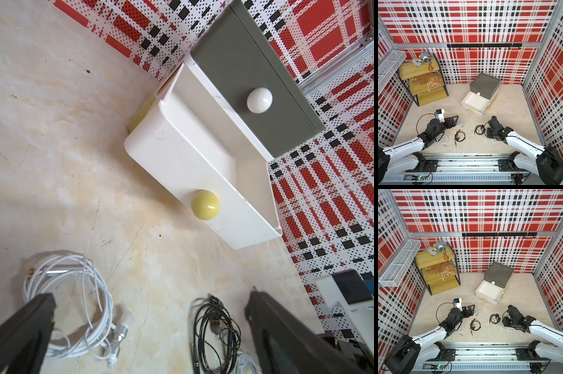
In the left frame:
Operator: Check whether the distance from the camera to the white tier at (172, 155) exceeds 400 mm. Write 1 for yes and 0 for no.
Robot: 0
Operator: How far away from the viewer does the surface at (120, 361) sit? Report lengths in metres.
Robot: Approximately 0.185 m
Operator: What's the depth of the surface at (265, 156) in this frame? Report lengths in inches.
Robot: Approximately 13.7 in
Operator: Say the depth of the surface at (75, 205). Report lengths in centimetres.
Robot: Approximately 21.4 cm
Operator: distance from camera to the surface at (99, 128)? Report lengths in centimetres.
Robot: Approximately 29.5 cm
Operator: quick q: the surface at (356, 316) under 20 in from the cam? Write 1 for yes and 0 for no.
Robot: 1
